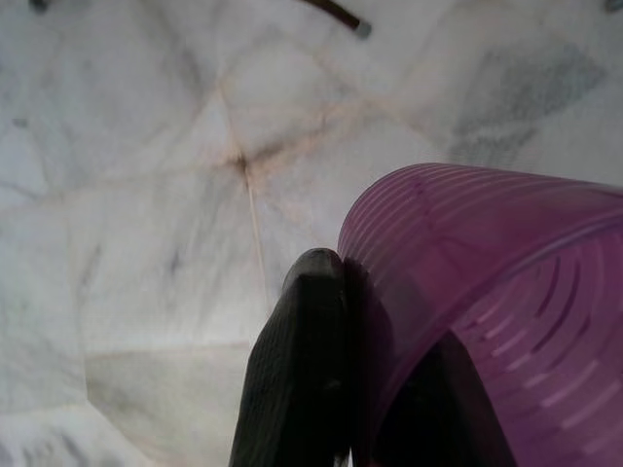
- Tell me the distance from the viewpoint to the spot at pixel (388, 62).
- Approx. 26.4 inches.
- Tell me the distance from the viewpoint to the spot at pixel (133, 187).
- Approx. 30.2 inches.
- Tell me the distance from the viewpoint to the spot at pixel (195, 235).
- Approx. 28.7 inches.
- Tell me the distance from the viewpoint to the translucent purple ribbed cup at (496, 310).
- Approx. 5.0 inches.
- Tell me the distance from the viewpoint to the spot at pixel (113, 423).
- Approx. 30.4 inches.
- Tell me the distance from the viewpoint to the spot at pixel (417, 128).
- Approx. 26.0 inches.
